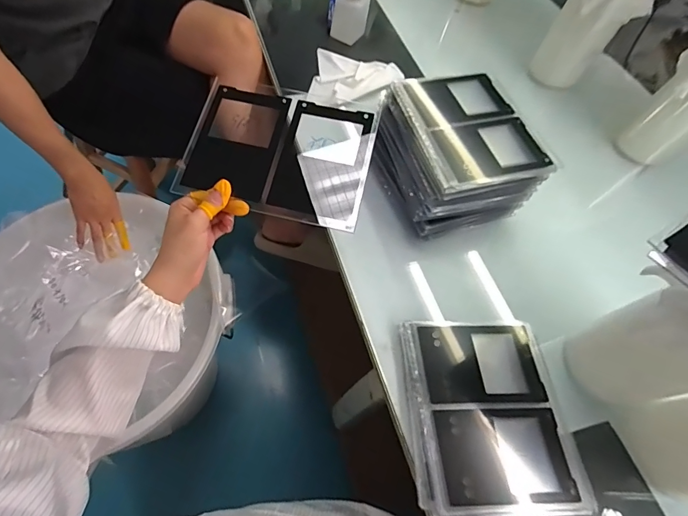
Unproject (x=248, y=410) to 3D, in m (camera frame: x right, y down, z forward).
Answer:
(-0.301, 0.464, 1.247)

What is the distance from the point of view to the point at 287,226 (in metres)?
0.978

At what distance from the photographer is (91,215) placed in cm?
73.8

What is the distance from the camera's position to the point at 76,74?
2.325 ft

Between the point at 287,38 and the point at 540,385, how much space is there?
4.875 feet

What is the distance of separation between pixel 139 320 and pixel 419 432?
32.7 centimetres

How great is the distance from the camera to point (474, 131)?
1.897ft

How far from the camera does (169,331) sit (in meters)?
0.379

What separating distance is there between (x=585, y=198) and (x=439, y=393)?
1.959ft

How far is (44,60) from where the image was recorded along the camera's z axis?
67.3 centimetres

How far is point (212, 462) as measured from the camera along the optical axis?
113.6cm

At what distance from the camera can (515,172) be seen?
550mm

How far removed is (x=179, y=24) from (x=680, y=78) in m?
0.834

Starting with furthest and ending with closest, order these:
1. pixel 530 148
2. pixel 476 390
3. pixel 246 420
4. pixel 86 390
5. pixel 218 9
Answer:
pixel 246 420 → pixel 218 9 → pixel 530 148 → pixel 476 390 → pixel 86 390

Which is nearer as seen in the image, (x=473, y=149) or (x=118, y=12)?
(x=473, y=149)

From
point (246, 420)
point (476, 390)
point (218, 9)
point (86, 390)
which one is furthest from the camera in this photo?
point (246, 420)

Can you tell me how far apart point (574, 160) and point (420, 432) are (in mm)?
681

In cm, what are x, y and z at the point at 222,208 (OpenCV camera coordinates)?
(-12.7, -5.3, 40.1)

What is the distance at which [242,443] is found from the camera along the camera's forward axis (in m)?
1.202

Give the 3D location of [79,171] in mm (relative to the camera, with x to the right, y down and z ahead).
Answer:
(-491, -160, 678)

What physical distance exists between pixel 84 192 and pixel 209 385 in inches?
26.87

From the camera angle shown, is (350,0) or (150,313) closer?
(150,313)

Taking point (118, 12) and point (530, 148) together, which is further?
point (118, 12)
